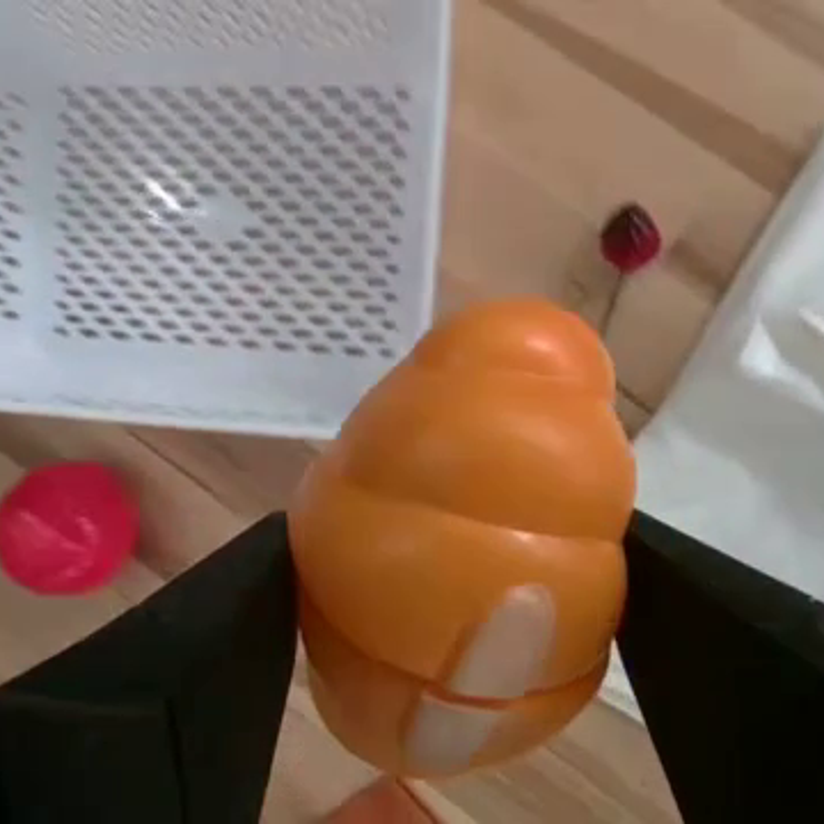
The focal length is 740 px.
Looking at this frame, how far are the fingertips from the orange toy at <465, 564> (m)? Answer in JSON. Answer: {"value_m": 0.029}
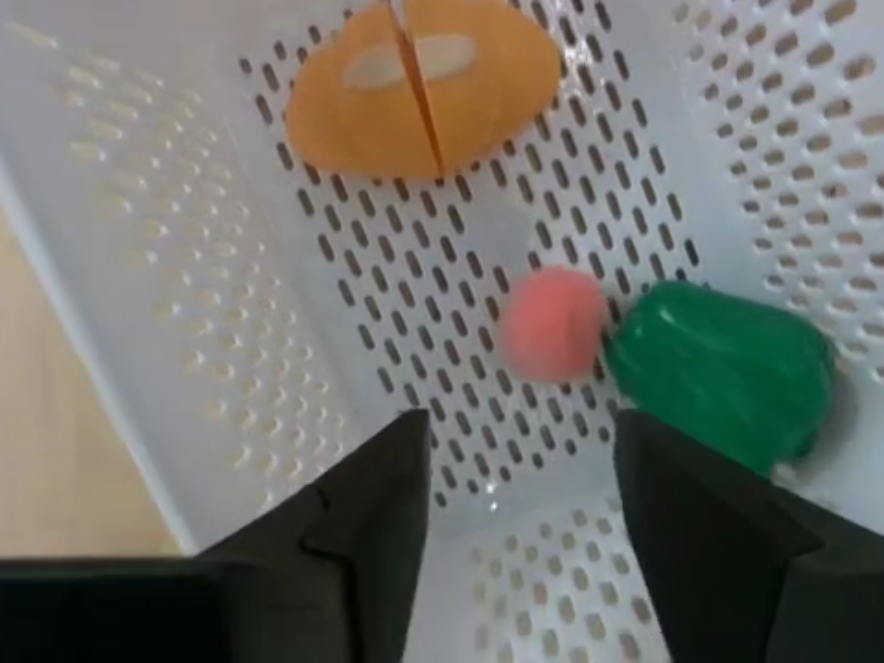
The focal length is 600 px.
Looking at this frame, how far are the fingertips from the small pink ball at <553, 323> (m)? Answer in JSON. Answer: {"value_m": 0.053}
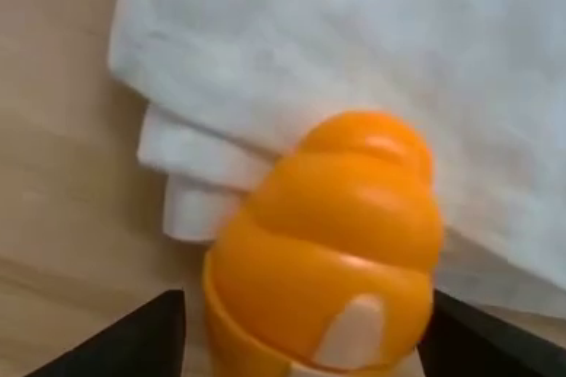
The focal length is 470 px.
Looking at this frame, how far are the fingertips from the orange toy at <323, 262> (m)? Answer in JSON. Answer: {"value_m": 0.034}
